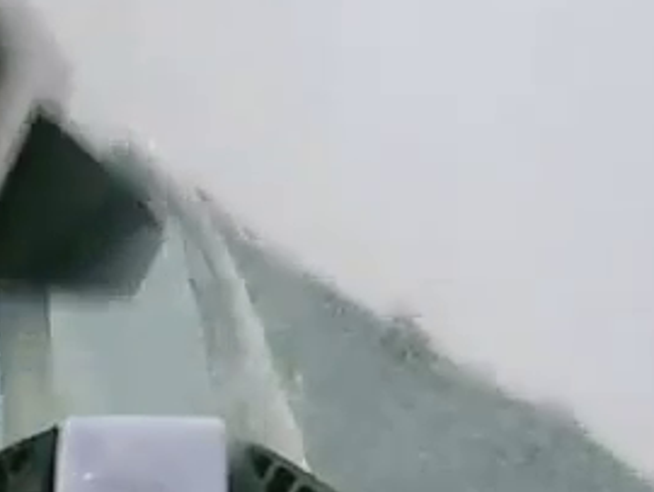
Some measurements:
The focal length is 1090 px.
Relative to the camera, the spot at (x=570, y=432) sits at a depth of 514 millimetres.
Looking through the camera, the spot at (x=647, y=149) is about 510 millimetres away.
The segment joining the spot at (x=420, y=37) and the spot at (x=647, y=149) has a length of 145 millimetres.
